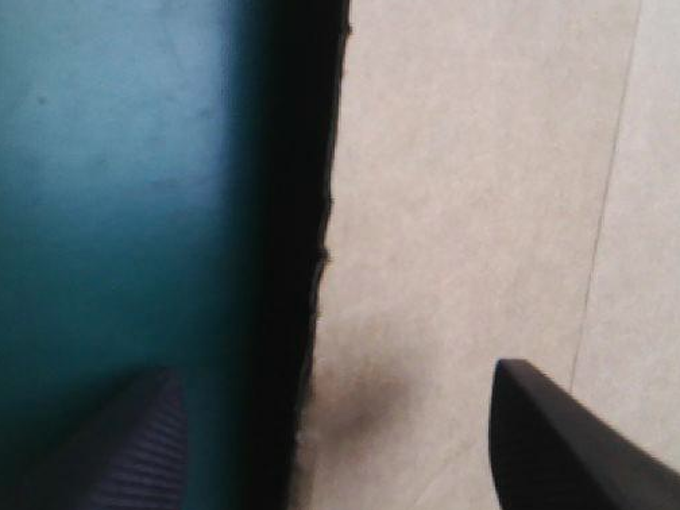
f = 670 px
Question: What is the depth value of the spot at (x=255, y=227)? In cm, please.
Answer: 12.7 cm

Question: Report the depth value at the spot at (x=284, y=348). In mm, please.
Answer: 138 mm

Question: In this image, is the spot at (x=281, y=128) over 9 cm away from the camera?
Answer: yes

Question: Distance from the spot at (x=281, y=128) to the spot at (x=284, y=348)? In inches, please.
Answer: 1.8 in

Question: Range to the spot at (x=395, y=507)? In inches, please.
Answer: 6.3 in

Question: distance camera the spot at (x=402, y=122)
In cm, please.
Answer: 12.9 cm

